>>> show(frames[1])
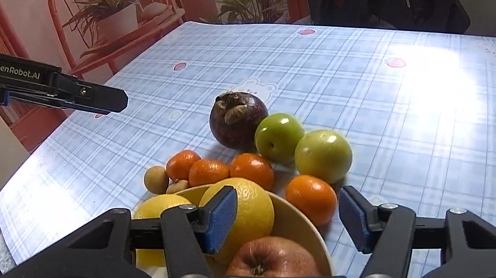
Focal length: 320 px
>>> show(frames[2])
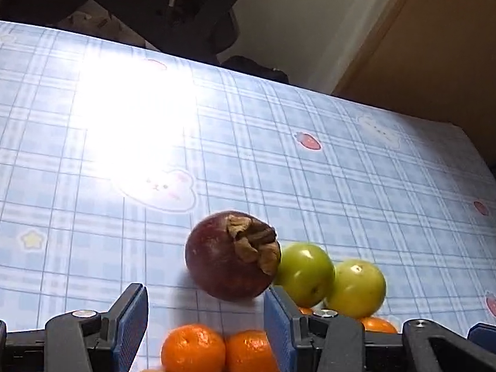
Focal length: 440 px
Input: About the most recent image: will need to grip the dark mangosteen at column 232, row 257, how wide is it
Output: 5.7 centimetres.
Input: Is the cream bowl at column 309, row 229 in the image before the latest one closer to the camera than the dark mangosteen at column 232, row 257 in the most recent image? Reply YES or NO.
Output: YES.
